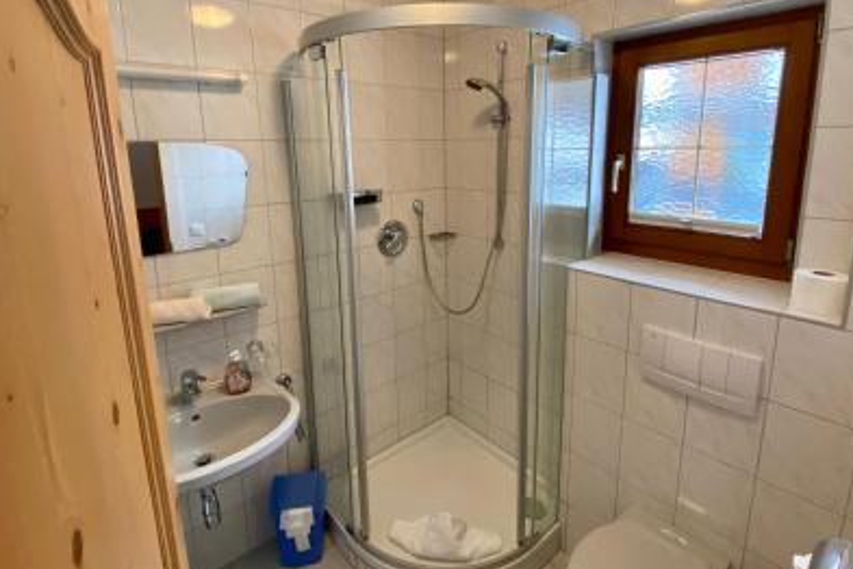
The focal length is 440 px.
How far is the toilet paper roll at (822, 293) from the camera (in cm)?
119.3
